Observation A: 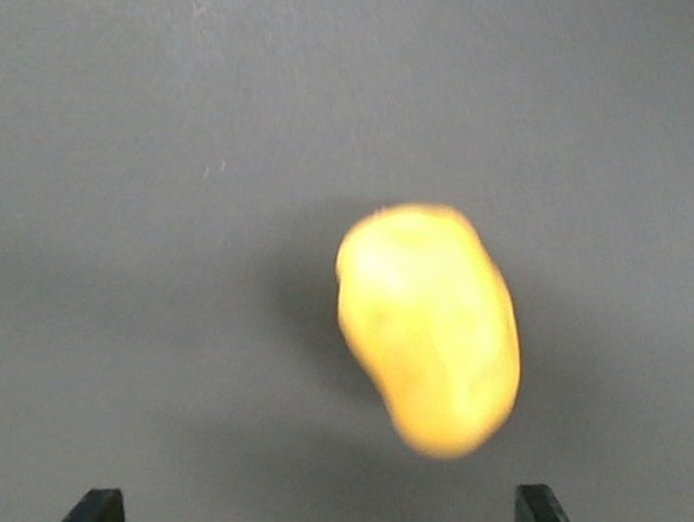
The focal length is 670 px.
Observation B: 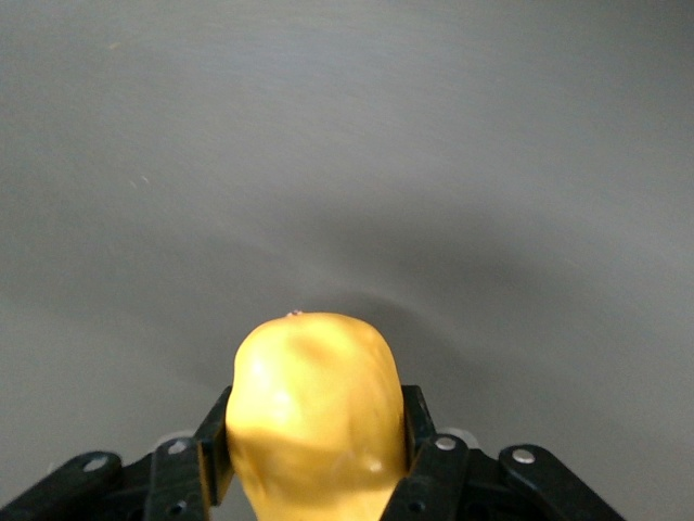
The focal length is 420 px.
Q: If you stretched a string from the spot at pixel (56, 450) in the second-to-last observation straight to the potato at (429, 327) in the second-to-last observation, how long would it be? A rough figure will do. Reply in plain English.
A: The spot at pixel (56, 450) in the second-to-last observation and the potato at (429, 327) in the second-to-last observation are 18 centimetres apart.
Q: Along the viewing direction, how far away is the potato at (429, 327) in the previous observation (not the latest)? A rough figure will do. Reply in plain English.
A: The camera sees the potato at (429, 327) in the previous observation (not the latest) at a depth of 22 centimetres.
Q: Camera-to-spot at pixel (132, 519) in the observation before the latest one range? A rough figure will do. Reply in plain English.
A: The estimated depth of the spot at pixel (132, 519) in the observation before the latest one from the camera is 30 centimetres.
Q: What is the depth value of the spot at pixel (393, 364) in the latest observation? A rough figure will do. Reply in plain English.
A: From where the picture was taken, the spot at pixel (393, 364) in the latest observation is about 15 centimetres away.
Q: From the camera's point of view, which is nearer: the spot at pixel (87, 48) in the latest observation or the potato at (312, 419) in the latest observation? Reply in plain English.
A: In the depth comparison of the spot at pixel (87, 48) in the latest observation and the potato at (312, 419) in the latest observation, the closer one is the potato at (312, 419) in the latest observation.
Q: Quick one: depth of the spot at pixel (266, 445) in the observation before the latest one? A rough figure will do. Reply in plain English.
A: The depth of the spot at pixel (266, 445) in the observation before the latest one is 29 centimetres.
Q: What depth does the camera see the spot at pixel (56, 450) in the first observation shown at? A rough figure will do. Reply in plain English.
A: From where the picture was taken, the spot at pixel (56, 450) in the first observation shown is about 29 centimetres away.
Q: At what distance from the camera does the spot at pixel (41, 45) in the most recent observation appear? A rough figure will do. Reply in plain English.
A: The spot at pixel (41, 45) in the most recent observation lies at roughly 18 centimetres from the camera.
